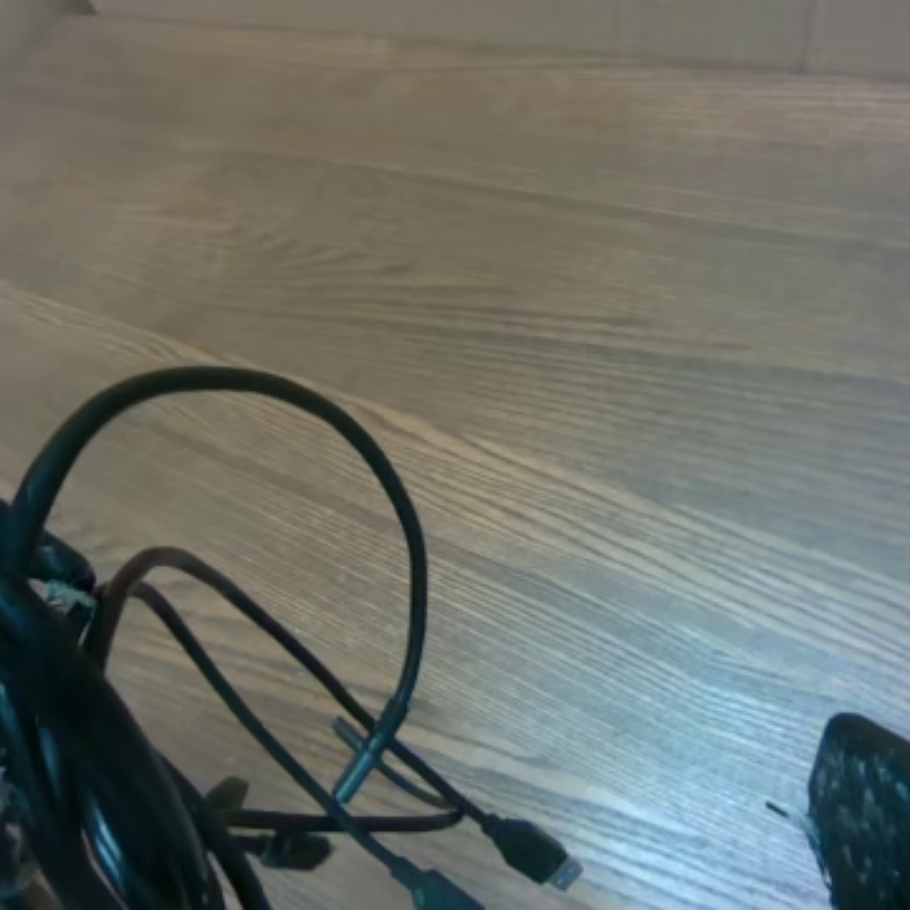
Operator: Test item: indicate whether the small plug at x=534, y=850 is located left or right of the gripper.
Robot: right
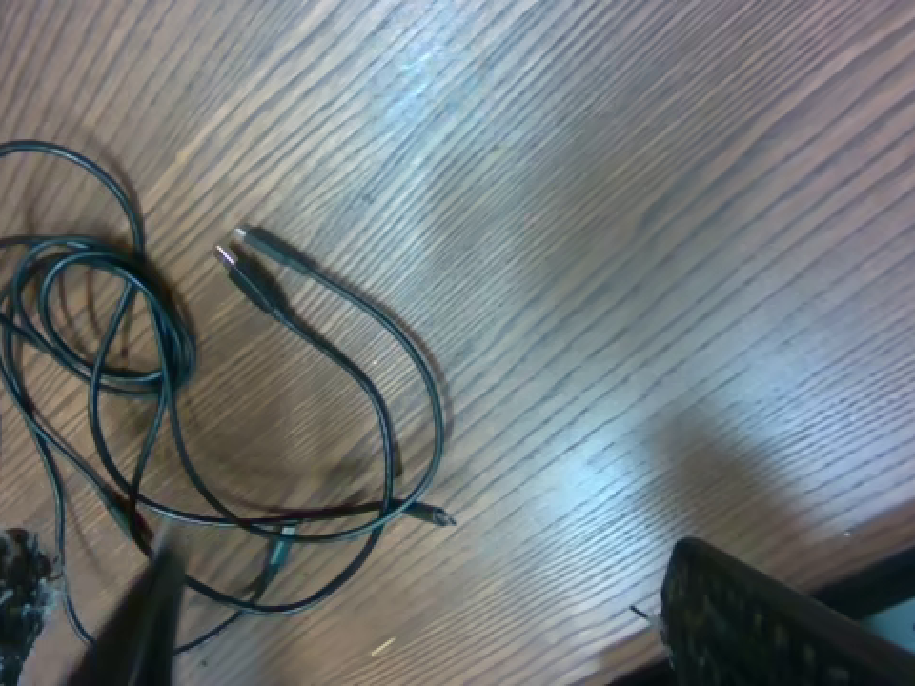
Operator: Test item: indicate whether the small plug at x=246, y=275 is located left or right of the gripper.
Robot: left
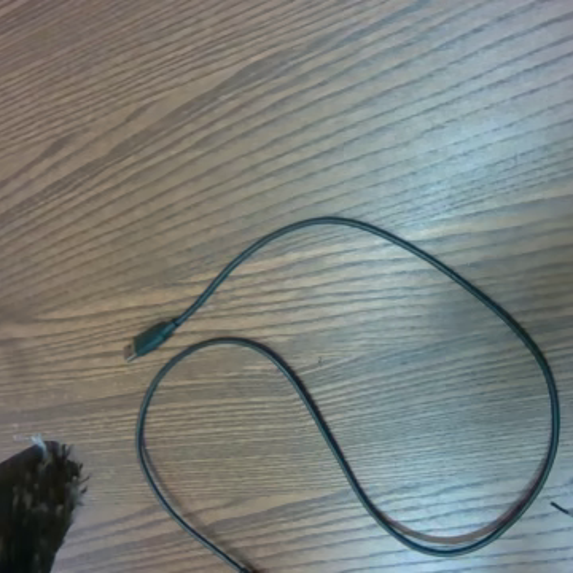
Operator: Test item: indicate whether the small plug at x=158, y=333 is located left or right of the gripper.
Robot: left
